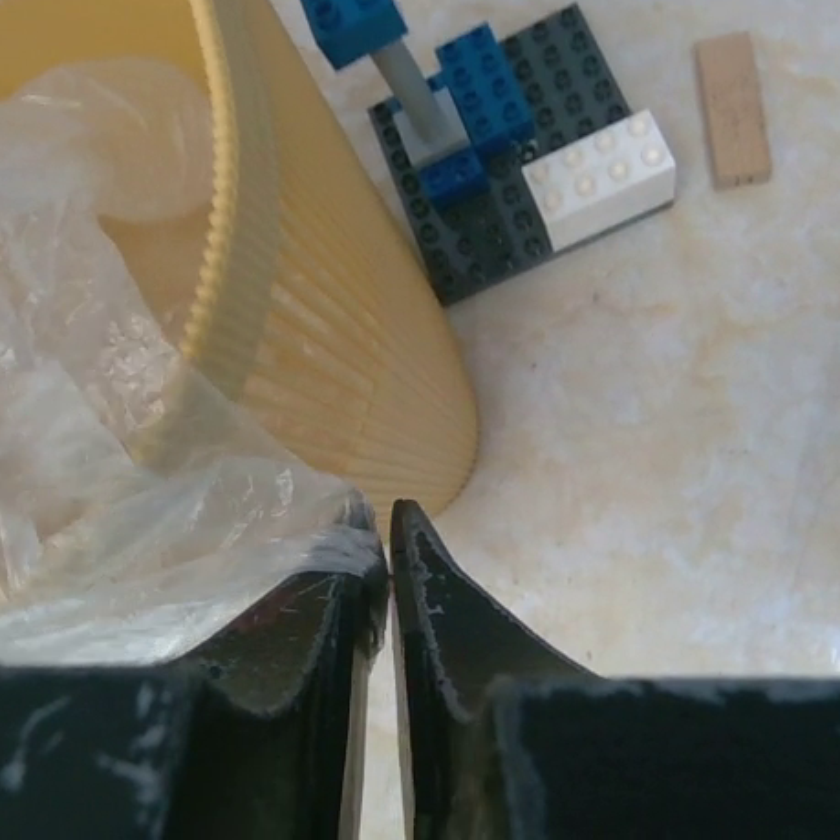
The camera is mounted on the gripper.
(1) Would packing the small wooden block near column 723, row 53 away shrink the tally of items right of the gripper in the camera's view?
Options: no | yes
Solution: yes
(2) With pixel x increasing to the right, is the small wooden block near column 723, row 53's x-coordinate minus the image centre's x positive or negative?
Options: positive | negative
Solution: positive
